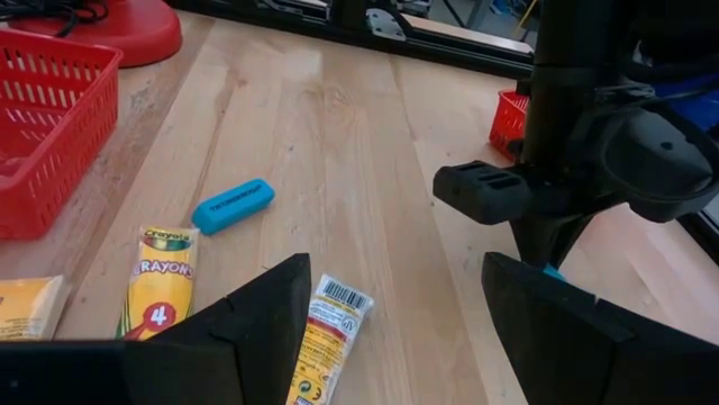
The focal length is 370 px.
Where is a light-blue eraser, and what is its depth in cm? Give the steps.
Position in the image: (243, 200)
Endpoints: (195, 224), (270, 187)
Size in pixels = √((270 - 195)² + (224 - 187)²) = 84 px
Real size ≈ 5.8 cm
Distance from the camera = focal length · real size / size in pixels = 370 · 5.8 / 84 = 25.5 cm
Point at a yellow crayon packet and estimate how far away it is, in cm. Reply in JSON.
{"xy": [34, 297], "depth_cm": 17.4}
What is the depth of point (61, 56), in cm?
26.7
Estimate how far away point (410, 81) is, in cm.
48.1
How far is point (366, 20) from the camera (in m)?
0.511
